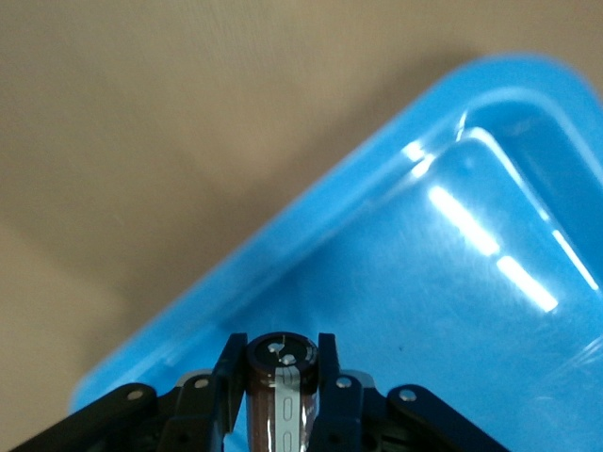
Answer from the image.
Q1. Tell me how far it is between the surface at 367,393 and the surface at 403,224. (Unit: centimeters)
A1. 7.6 cm.

Q2. Where in the image do you see the dark capacitor, and how far from the camera (in centimeters)?
A2. 280,381, 12.6 cm

Q3. Work out how far the surface at 464,337 is from the camera's viewpoint. (Unit: centimeters)
A3. 17.9 cm.

